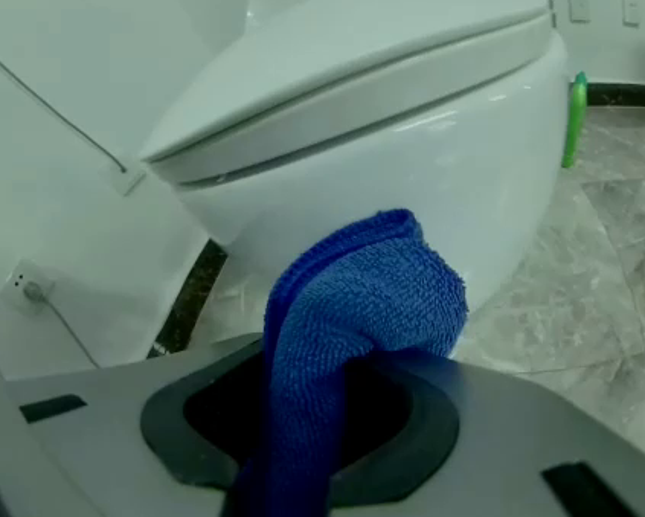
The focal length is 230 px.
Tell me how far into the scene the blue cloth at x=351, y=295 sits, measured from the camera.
approximately 8.0 cm
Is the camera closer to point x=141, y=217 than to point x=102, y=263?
no
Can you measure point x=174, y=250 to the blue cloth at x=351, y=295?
approximately 63.4 cm
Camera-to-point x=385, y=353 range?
approximately 8.0 cm
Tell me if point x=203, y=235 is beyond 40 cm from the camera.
yes
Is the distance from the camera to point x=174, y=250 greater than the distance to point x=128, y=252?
yes
